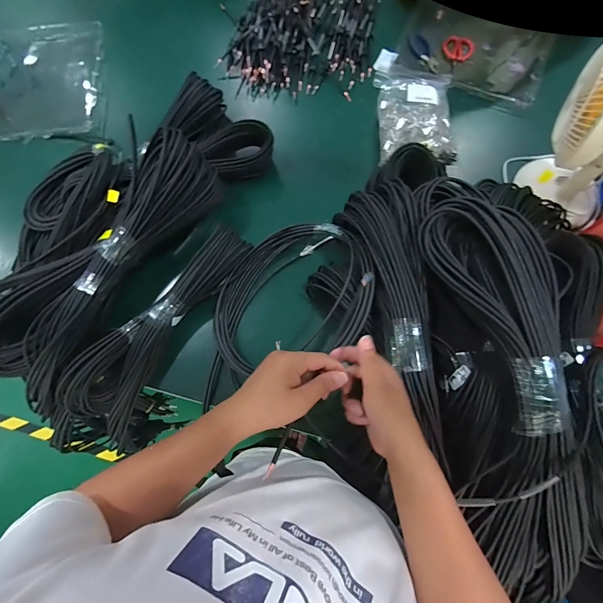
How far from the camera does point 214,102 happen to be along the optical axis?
2.443 ft

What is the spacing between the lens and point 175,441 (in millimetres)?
354

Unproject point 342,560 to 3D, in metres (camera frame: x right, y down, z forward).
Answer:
(0.036, 0.228, 0.284)

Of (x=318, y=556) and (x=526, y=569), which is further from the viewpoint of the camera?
(x=526, y=569)

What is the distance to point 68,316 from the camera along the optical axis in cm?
57.1

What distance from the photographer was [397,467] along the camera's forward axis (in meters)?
0.356

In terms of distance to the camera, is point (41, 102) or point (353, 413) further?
point (41, 102)

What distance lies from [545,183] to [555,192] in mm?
29

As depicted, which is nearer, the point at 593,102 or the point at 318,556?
the point at 318,556

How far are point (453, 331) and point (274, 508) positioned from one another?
0.386 meters

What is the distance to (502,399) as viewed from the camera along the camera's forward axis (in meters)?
0.442

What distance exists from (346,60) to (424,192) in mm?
533

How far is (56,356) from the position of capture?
56.6 centimetres

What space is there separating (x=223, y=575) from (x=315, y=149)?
815 millimetres

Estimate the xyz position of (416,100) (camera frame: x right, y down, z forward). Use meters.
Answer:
(0.258, -0.453, 0.725)

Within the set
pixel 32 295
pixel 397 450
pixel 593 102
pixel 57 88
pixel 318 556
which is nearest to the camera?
pixel 318 556

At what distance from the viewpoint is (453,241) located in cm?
49.6

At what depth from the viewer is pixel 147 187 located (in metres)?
0.609

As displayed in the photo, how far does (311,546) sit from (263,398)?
5.32 inches

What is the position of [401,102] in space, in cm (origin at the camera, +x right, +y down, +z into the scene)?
(22.8, -45.5, 73.8)

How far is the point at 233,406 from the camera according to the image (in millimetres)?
352

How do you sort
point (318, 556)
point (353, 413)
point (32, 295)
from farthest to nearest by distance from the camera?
point (32, 295) > point (353, 413) > point (318, 556)

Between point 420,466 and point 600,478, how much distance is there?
0.442m
